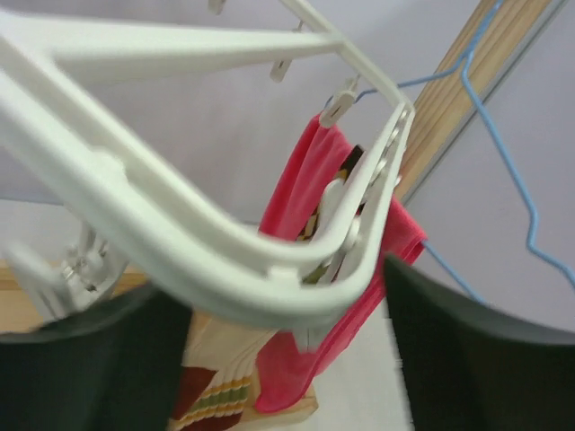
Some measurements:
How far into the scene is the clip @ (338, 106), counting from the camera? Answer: 36.2cm.
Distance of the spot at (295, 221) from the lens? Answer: 40.1cm.
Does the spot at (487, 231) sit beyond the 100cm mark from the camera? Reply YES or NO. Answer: NO.
